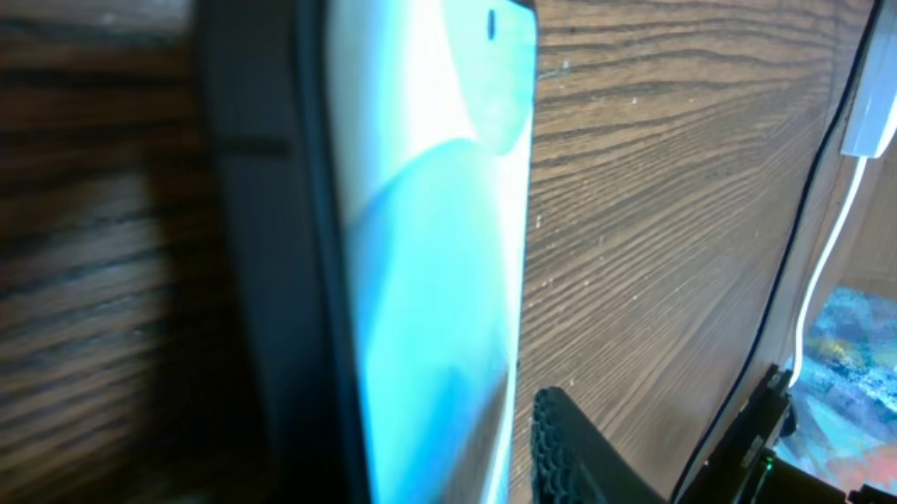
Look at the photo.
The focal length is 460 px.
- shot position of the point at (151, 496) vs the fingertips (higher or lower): Lower
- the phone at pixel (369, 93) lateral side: Left
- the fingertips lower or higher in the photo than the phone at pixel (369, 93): Lower
